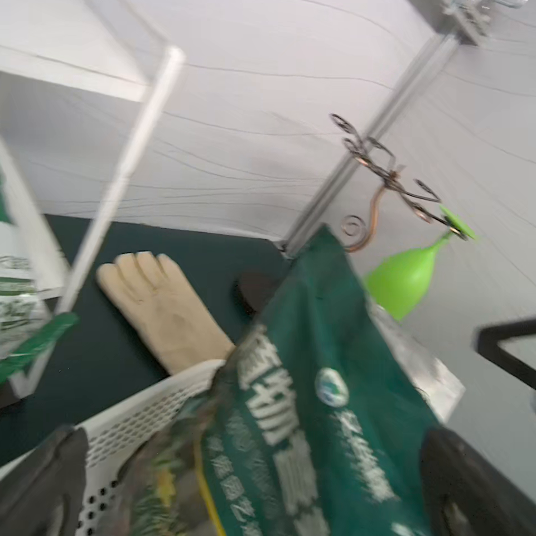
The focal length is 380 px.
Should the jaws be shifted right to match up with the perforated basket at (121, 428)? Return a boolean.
false
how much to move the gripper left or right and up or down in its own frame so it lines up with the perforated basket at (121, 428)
left 13.0 centimetres / down 23.1 centimetres
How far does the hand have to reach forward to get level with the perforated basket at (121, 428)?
18.6 centimetres
